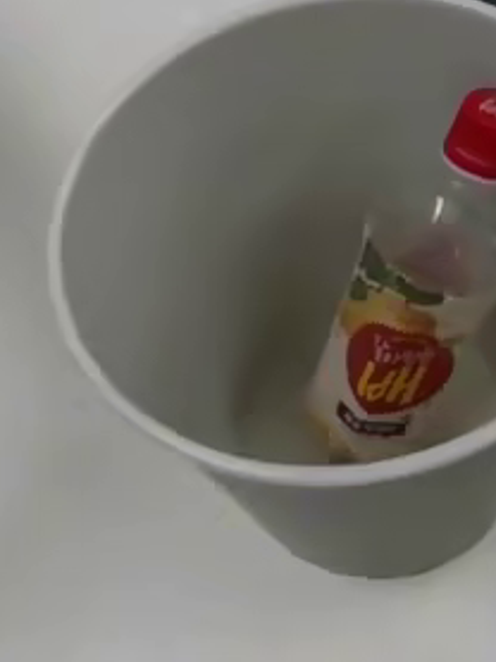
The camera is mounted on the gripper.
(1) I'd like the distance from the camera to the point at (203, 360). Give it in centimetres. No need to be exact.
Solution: Approximately 48 cm.
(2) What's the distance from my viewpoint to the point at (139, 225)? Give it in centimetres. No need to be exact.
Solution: It's 41 cm away.
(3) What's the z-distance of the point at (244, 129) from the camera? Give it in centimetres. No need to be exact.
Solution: I'd estimate 43 cm.
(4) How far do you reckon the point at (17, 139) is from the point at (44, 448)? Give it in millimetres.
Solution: Straight line: 258 mm.
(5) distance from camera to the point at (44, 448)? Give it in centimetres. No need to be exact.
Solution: 57 cm.
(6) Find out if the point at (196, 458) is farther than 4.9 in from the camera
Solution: Yep.
